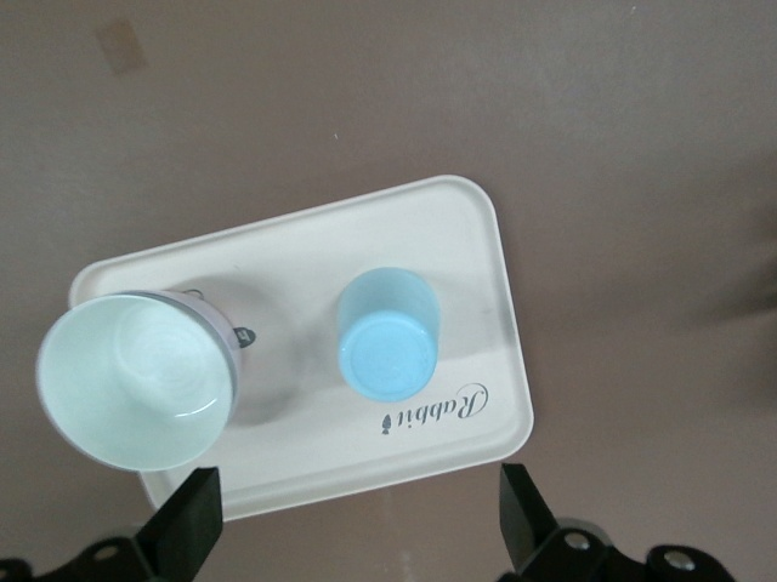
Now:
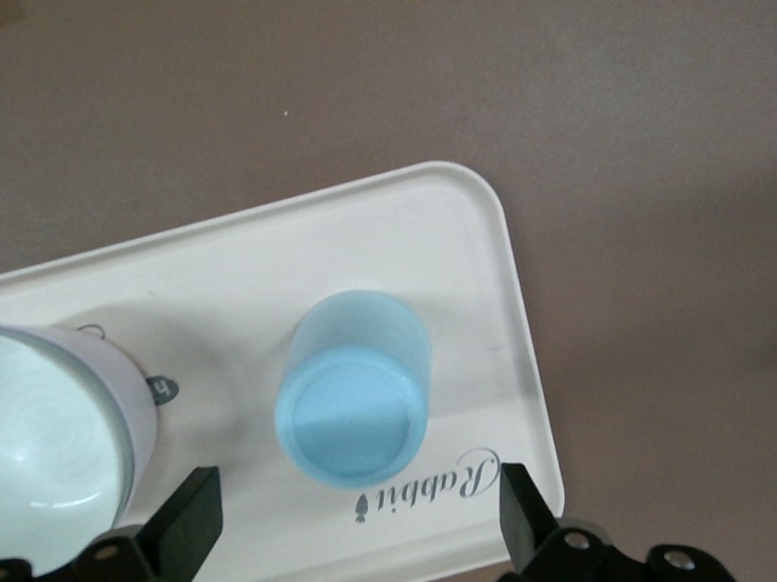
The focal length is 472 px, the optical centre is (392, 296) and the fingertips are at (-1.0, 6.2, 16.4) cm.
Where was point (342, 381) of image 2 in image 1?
[383, 334]
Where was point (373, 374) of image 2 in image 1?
[403, 329]
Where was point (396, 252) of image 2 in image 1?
[415, 241]
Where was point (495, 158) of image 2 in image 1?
[491, 171]
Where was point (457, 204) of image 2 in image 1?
[461, 205]
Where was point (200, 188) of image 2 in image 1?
[272, 191]
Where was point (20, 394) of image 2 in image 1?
[148, 338]
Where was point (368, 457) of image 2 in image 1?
[398, 386]
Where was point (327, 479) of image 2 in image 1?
[372, 397]
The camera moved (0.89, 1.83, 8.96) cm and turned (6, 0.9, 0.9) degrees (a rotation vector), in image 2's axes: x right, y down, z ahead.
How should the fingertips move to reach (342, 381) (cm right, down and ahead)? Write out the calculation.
Same point in image 1: (383, 334)
Lens distortion: small
Corrected for the turn = (383, 334) rotated by (-6, -0.9, -0.9) degrees = (376, 385)
Parallax in x = 376 - 342 = 34 px
Pixels from centre = 376 - 392 = -16 px
Depth = (focal length * move right - pixels from centre * move ahead) / parallax = (472 * 0.89 - (-16) * 8.96) / 34 = (420.08 - (-143.36)) / 34 = 563.44 / 34 = 16.6 cm
Right of the camera = (x - centre x) * depth / focal length = (342 - 392) * 16.6 / 472 = -1.8 cm
Down from the camera = (y - centre y) * depth / focal length = (381 - 296) * 16.6 / 472 = 3.0 cm
From the fingertips = (right, down, depth) - fingertips = (-1.8, 3.0, 16.6) - (-1.0, 6.2, 16.4) = (-0.8, -3.2, 0.2) cm
Between the fingers? no
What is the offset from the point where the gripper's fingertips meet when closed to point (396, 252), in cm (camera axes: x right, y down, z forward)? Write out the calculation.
Same point in image 1: (415, 241)
Lens distortion: small
Corrected for the turn = (415, 241) rotated by (-6, -0.9, -0.9) degrees = (407, 290)
Parallax in y = 290 - 252 = 38 px
Pixels from centre = 290 - 296 = -6 px
Depth = (focal length * move down - pixels from centre * move ahead) / parallax = (472 * 1.83 - (-6) * 8.96) / 38 = (863.76 - (-53.76)) / 38 = 917.52 / 38 = 24.1 cm
Right of the camera = (x - centre x) * depth / focal length = (396 - 392) * 24.1 / 472 = 0.2 cm
Down from the camera = (y - centre y) * depth / focal length = (252 - 296) * 24.1 / 472 = -2.2 cm
From the fingertips = (right, down, depth) - fingertips = (0.2, -2.2, 24.1) - (-1.0, 6.2, 16.4) = (1.2, -8.4, 7.7) cm
Between the fingers? no
